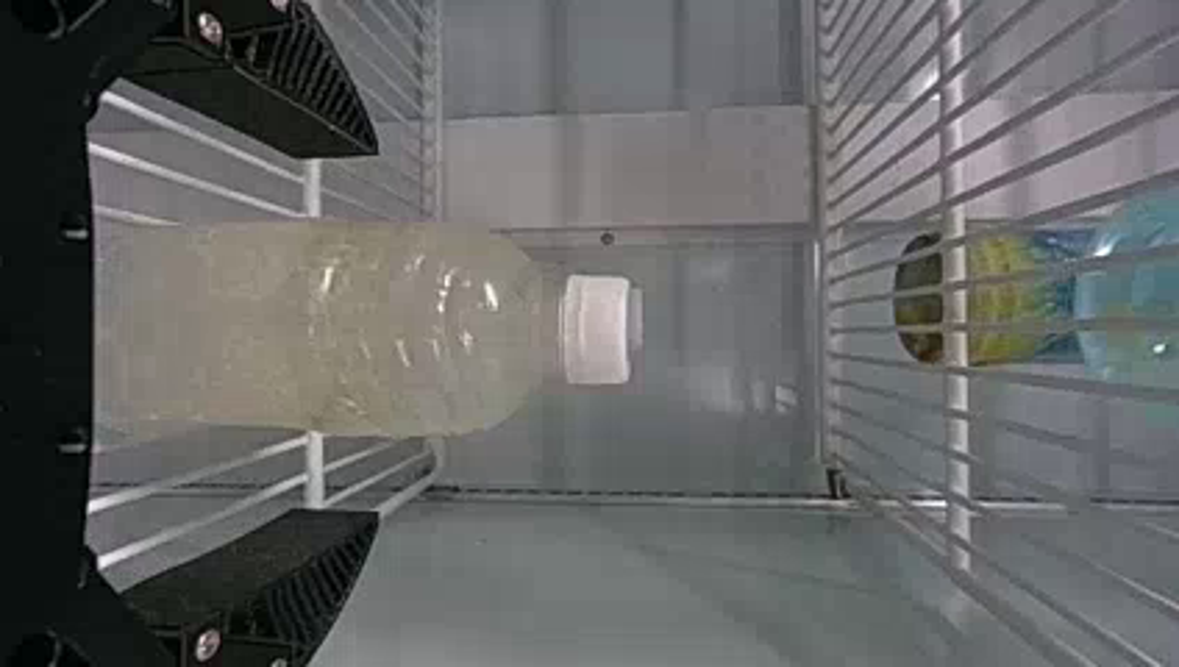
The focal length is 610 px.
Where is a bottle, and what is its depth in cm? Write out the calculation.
Location: (332, 326)
Opposite edges: (367, 226), (367, 434)
Apparent size = 434 - 226 = 208 px
Actual size: about 5.7 cm
Distance = focal length * actual size / apparent size = 610 * 5.7 / 208 = 16.7 cm
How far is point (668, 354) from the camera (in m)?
0.453
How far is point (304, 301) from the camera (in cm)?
15.5
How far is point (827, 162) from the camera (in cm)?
40.9
